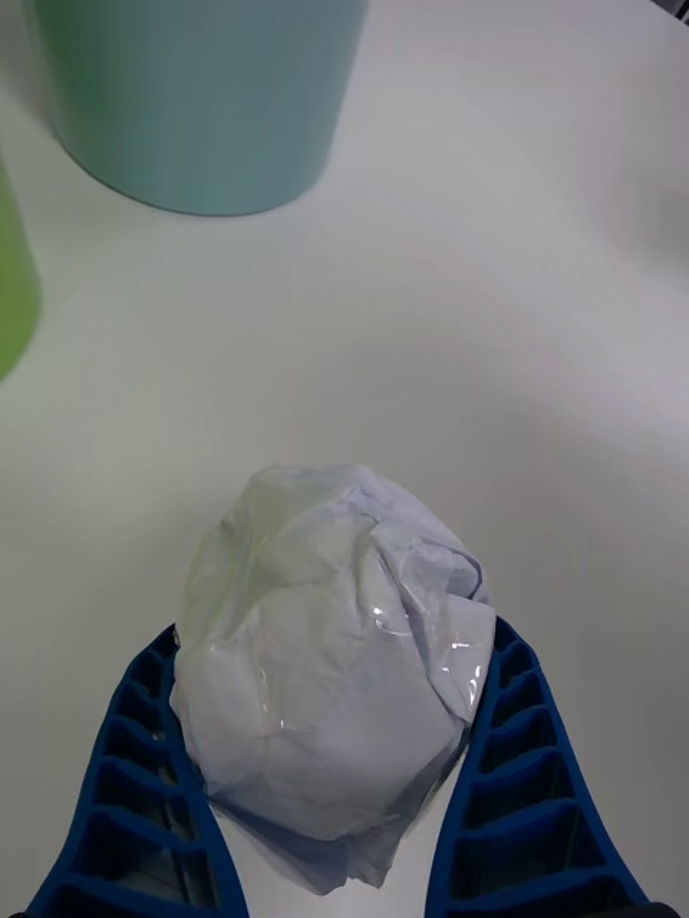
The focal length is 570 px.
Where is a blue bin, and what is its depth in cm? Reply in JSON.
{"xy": [201, 101], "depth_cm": 23.2}
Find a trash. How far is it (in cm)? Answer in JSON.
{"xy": [333, 654], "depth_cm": 9.8}
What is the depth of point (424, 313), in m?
0.296
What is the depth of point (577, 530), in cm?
25.8
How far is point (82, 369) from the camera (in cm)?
23.9
